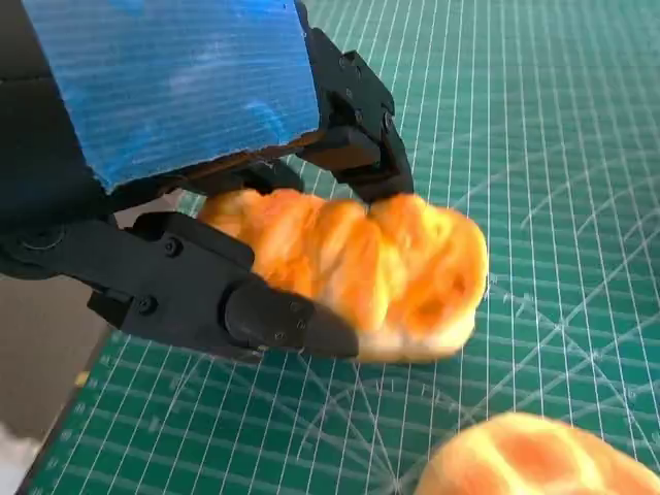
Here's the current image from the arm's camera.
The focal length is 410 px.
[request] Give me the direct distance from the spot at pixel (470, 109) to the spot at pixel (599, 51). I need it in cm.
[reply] about 10.6 cm
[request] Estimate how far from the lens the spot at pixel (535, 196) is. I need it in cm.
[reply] about 19.6 cm
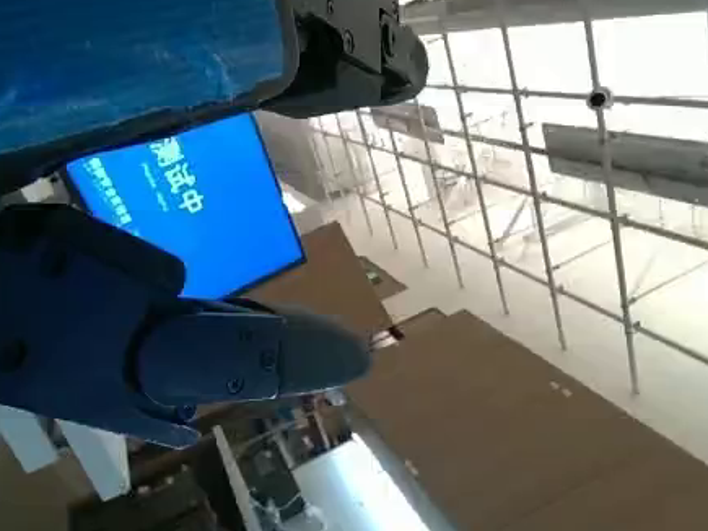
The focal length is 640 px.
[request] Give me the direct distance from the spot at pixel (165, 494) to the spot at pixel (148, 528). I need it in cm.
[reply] about 22.2 cm
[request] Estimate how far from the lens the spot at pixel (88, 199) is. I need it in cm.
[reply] about 108.9 cm
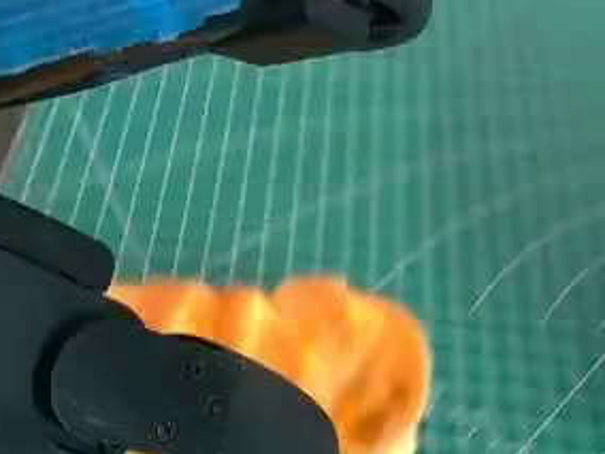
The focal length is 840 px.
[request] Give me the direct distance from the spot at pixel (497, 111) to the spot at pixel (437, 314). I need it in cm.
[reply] about 11.0 cm
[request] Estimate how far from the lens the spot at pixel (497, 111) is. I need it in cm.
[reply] about 35.7 cm
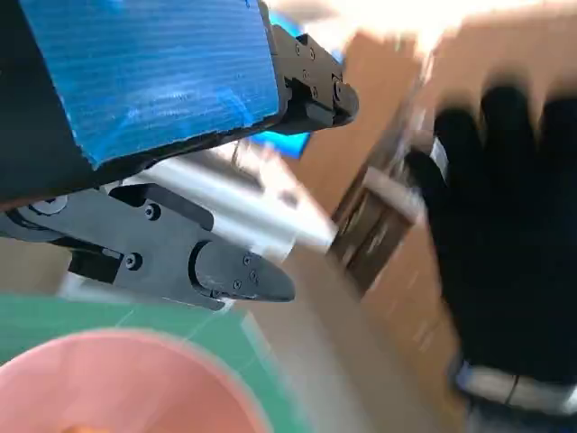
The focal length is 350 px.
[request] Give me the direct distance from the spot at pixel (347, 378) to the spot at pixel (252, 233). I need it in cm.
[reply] about 129.1 cm
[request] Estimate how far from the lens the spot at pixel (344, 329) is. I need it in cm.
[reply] about 243.0 cm
